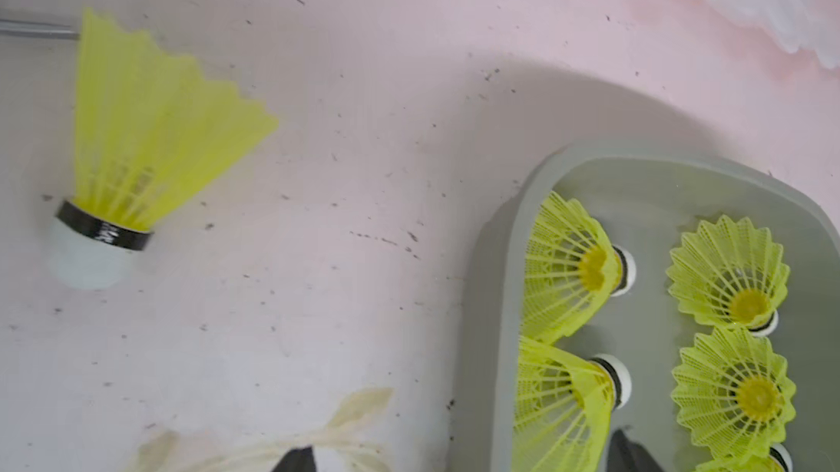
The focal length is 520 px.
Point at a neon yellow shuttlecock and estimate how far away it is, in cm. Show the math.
Position in the image: (729, 272)
Edges: (722, 327), (733, 220)
Span in the image = sqrt((733 - 722)^2 + (327 - 220)^2) = 108 px
Physical span: about 5.9 cm
Distance from the camera = focal length * physical span / span in the image = 520 * 5.9 / 108 = 28.4 cm
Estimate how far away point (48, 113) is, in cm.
18.0
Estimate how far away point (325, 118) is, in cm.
22.8
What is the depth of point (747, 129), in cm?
38.8
